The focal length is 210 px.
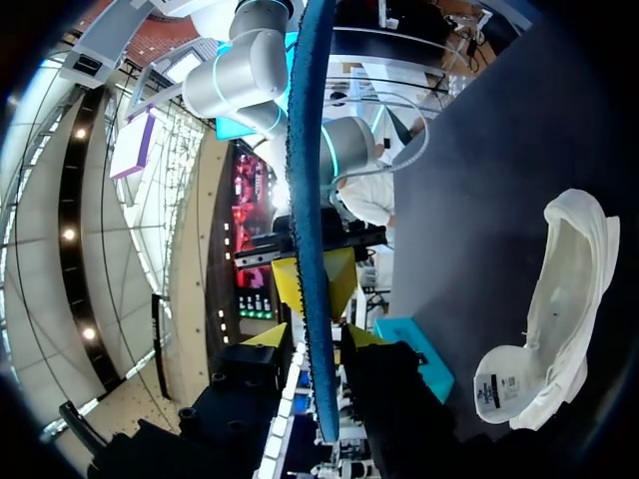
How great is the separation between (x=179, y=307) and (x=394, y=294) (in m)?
6.084

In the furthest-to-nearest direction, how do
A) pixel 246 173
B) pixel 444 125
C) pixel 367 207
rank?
pixel 246 173 → pixel 367 207 → pixel 444 125

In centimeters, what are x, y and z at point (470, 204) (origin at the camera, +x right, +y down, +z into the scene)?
(32.1, -8.5, 35.2)

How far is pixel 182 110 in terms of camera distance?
350.3 cm

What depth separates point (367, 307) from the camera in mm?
2009

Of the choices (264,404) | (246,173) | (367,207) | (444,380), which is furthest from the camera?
(246,173)

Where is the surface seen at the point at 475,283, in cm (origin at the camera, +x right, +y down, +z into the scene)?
(31.9, 7.9, 33.3)

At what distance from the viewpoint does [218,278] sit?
567.8cm

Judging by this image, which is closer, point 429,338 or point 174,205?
point 429,338

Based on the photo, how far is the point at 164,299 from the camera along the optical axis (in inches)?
175.87

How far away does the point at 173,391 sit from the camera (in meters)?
3.963

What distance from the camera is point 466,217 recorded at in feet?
1.221

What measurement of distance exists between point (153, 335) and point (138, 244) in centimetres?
241.7

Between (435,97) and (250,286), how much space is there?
6197 mm

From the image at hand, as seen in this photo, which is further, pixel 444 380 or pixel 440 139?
pixel 440 139

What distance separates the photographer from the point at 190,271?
4965mm

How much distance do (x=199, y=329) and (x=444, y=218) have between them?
6261 mm

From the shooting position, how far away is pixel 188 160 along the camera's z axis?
461.1 centimetres

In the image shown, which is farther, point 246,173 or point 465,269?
point 246,173

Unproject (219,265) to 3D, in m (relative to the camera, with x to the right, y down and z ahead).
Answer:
(-2.884, 0.630, 5.715)

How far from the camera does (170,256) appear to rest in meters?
4.813

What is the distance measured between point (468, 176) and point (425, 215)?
10.03 inches

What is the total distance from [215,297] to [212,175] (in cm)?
356.3
